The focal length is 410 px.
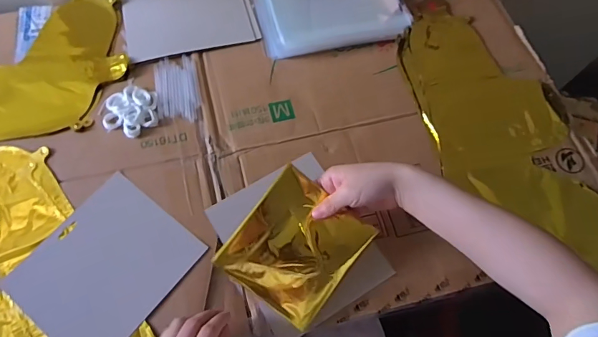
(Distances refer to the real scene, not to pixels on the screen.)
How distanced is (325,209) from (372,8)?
1.216 feet

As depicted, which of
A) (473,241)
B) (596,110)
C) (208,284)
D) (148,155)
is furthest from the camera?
(596,110)

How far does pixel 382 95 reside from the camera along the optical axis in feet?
2.03

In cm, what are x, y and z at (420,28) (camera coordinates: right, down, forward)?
(19.3, -22.3, 67.3)

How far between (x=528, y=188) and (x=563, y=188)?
0.05 metres

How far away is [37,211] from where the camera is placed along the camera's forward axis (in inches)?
19.75

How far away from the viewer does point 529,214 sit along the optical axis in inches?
22.47

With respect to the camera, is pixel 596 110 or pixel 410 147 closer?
pixel 410 147

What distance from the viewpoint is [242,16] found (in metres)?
0.66

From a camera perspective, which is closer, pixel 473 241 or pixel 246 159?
pixel 473 241

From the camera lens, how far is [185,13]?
0.66 metres

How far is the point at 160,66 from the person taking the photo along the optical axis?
1.989 ft

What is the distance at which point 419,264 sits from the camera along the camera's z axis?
0.53m

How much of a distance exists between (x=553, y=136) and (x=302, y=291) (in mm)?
438

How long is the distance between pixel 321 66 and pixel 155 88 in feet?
0.82

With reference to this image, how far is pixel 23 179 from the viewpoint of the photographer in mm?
515

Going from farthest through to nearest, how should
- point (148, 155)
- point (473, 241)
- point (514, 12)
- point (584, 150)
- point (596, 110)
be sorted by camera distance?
point (514, 12), point (596, 110), point (584, 150), point (148, 155), point (473, 241)

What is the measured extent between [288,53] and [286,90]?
6.3 cm

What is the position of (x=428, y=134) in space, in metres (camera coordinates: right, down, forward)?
(0.182, -0.048, 0.593)

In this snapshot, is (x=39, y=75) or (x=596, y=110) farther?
(x=596, y=110)

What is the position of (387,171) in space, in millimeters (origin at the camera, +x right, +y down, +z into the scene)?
(95, 3, 452)

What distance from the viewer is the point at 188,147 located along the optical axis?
1.827 ft

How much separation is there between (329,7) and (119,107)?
36.1 cm
